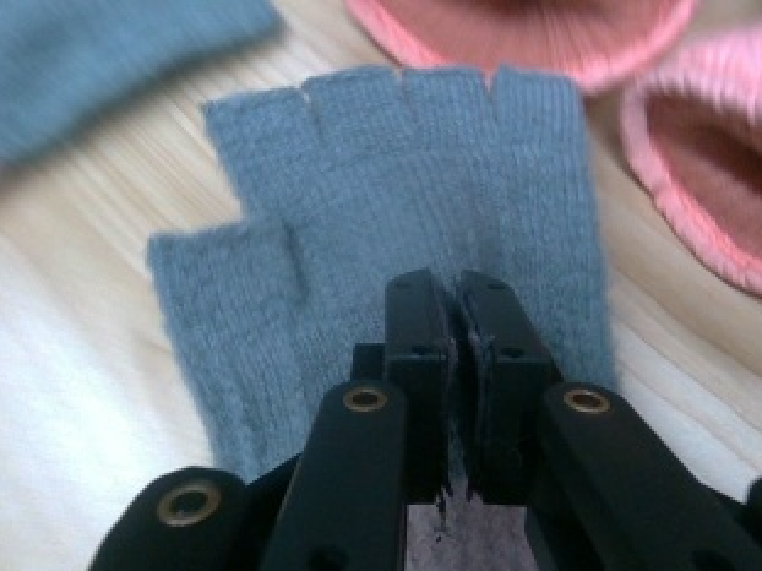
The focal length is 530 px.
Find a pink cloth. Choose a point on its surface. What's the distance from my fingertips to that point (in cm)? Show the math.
Where the fingertips would meet: pixel (432, 334), depth ≈ 11.2 cm
Pink cloth: pixel (589, 40), depth ≈ 14.3 cm
Ahead = object depth − fingertip depth = 14.3 − 11.2 = 3.1 cm
Right of the fingertips ≈ 4.5 cm
Down from the fingertips ≈ -7.7 cm
Distance = √(ahead² + right² + down²) = √(3.1² + 4.5² + (-7.7)²) = 9.4 cm
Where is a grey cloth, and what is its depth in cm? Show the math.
Location: (412, 170)
Edge pixels: (162, 308), (591, 198)
Apparent span = √((591 − 162)² + (308 − 198)²) = 443 px
Actual span ≈ 10.6 cm
Distance = focal length × actual span / apparent span = 530 × 10.6 / 443 = 12.7 cm
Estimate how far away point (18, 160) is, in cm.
15.7
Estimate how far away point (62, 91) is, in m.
0.163
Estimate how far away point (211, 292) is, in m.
0.125
